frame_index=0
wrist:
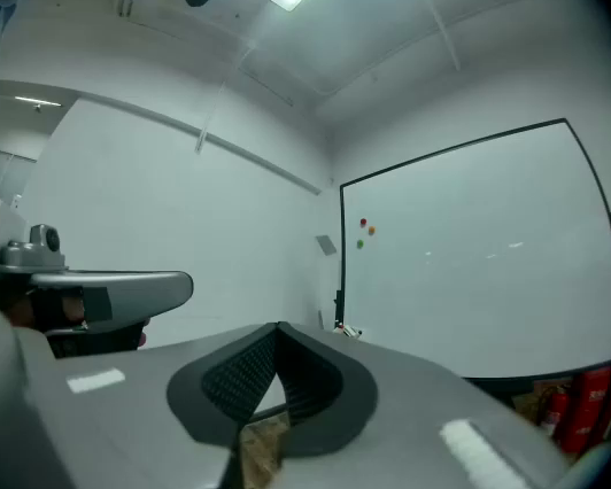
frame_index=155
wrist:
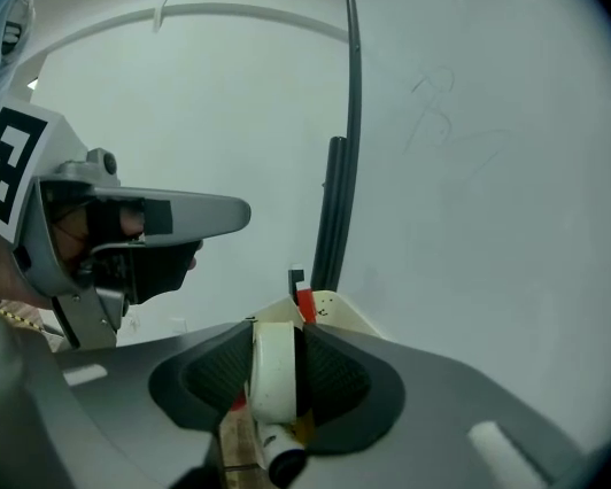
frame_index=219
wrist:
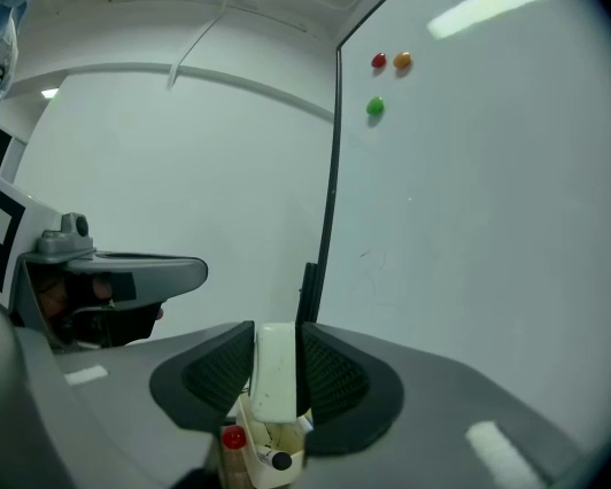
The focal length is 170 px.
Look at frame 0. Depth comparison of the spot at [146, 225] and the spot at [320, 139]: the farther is the spot at [320, 139].
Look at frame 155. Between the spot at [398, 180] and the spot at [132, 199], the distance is 17.2 cm.
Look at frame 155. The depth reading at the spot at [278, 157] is 69.6 cm.
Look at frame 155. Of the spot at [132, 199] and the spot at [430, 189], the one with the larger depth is the spot at [430, 189].
